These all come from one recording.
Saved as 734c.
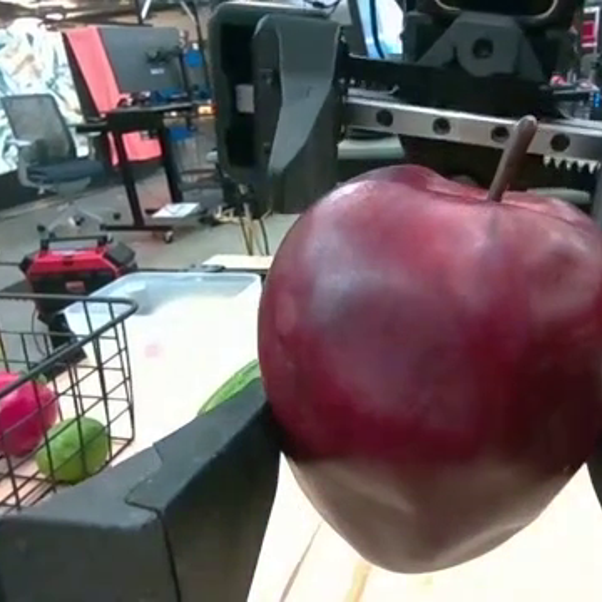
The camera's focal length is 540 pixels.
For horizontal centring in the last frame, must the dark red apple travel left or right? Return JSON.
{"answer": "left"}
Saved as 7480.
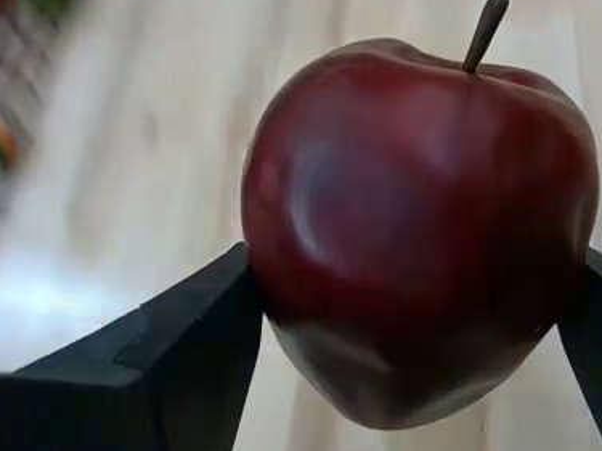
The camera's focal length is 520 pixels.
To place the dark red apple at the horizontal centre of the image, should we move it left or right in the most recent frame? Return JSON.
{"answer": "left"}
